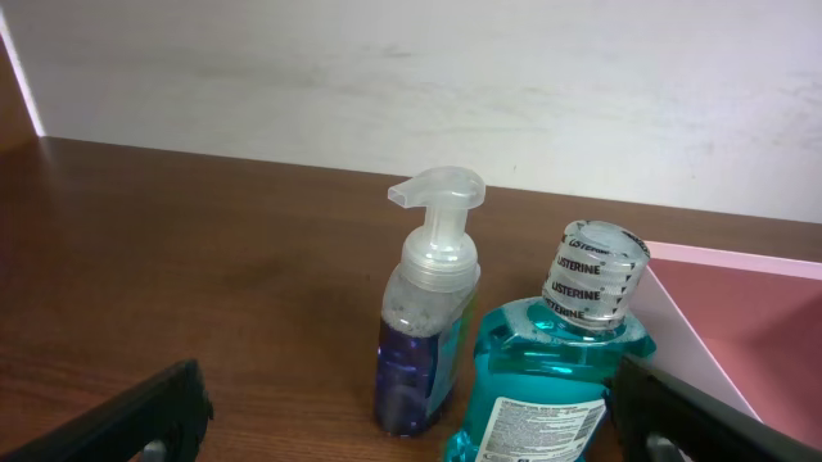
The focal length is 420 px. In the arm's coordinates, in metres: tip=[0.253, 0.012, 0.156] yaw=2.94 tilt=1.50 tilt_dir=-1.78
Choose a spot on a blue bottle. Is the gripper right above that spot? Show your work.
Blue bottle: pixel (434, 276)
Where the gripper would land: below the picture
Error right in the picture ≈ 0.018 m
Error up in the picture ≈ 0.109 m
Picture right, in the arm's axes = (cos(yaw), sin(yaw)) = (cos(2.94), sin(2.94)) = (-0.980, 0.200)
Picture up, in the arm's axes = (-sin(yaw), cos(yaw)) = (-0.200, -0.980)
Move = error right × picture right + error up × picture up = 0.018 × (-0.980, 0.200) + 0.109 × (-0.200, -0.980) = (-0.039, -0.103) m
Goal = tip + move = (0.253, 0.012) + (-0.039, -0.103) = (0.214, -0.091) m
Length of the move = √((-0.039)² + (-0.103)²) = 0.110 m
Lined up (within 0.02 m)? 0.110 ≥ 0.02, so no
